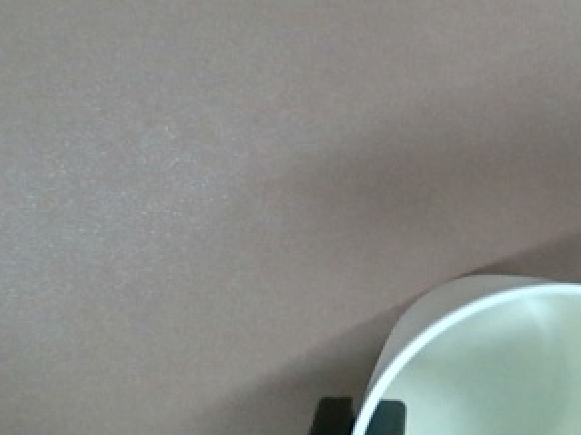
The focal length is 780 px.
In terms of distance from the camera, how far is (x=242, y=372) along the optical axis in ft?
0.718

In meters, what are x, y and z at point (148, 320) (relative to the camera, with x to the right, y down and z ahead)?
(-0.038, 0.028, 0.221)

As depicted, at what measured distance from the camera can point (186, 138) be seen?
218 mm

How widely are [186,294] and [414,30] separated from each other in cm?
9.6

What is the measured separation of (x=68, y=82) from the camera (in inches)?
8.68

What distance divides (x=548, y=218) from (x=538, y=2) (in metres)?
0.060

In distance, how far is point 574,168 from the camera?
20.6 centimetres

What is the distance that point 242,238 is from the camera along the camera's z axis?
21.7 centimetres

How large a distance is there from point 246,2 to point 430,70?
0.054 m

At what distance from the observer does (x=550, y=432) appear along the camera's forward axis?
0.668ft

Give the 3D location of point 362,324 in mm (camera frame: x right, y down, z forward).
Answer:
(20, 29, 214)

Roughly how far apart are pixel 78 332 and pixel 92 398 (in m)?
0.018

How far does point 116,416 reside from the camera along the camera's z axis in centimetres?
22.3

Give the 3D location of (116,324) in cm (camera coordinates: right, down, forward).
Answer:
(-4.6, 2.9, 22.2)

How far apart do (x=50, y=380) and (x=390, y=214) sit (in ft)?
0.338

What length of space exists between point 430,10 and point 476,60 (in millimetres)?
19

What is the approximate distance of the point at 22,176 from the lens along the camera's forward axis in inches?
8.78

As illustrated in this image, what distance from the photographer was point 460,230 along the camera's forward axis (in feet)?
0.690
